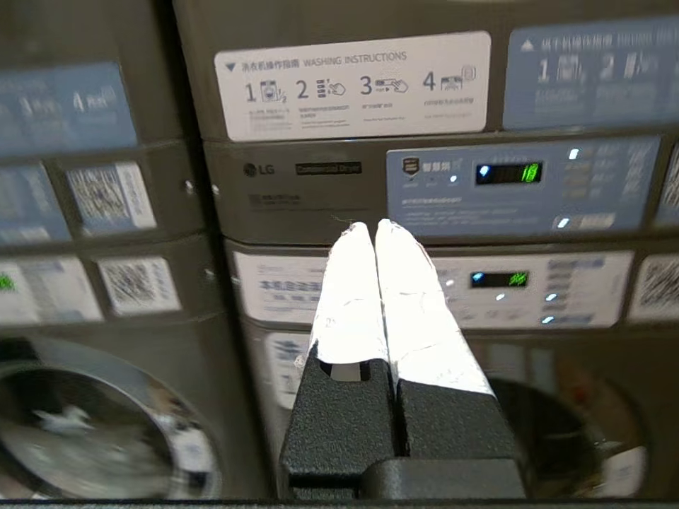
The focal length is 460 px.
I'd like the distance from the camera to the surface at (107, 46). Around 50.7 centimeters
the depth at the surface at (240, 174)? Around 54.4 centimeters
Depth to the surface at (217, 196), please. Around 58.4 centimeters
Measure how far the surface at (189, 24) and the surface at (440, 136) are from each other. Around 28.7 centimeters
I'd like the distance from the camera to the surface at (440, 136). Around 48.7 centimeters
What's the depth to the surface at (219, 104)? Around 51.0 centimeters
